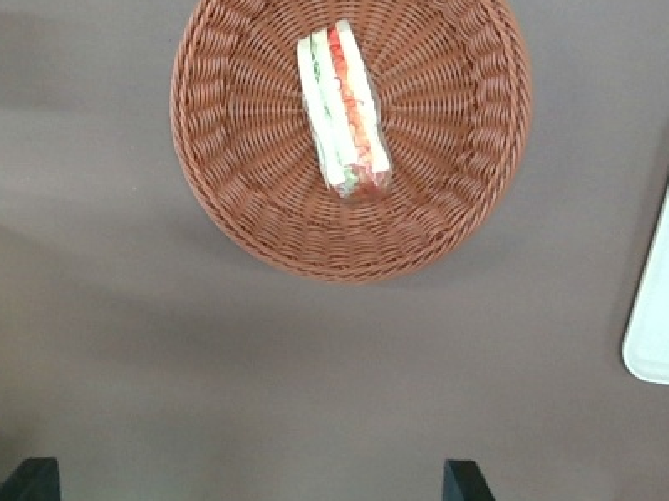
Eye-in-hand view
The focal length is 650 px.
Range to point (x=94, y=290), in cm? 63.7 cm
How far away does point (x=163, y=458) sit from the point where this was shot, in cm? 68.2 cm
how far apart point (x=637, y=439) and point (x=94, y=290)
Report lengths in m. 0.563 m
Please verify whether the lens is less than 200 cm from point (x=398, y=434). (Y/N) Y
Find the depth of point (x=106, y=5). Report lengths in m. 0.570 m
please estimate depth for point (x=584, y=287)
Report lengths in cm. 62.1 cm
